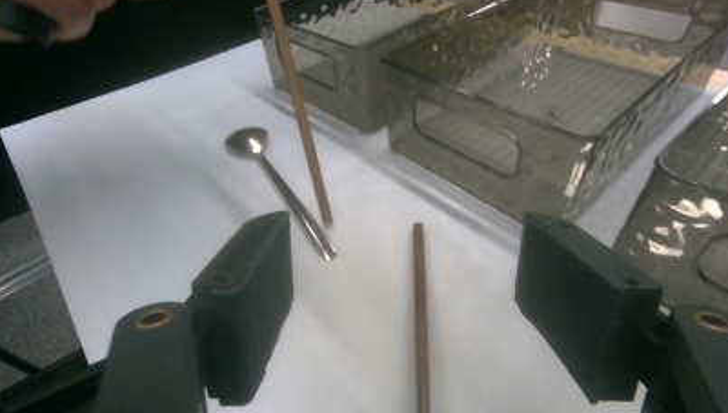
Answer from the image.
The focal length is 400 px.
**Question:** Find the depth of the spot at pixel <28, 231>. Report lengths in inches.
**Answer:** 50.0 inches.

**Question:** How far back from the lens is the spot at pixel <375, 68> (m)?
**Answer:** 0.308 metres.

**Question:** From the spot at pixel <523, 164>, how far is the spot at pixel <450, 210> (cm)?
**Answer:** 6.1 centimetres.

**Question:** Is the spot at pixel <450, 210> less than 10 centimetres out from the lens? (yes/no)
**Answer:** No.

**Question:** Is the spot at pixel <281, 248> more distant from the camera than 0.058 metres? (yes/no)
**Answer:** Yes.

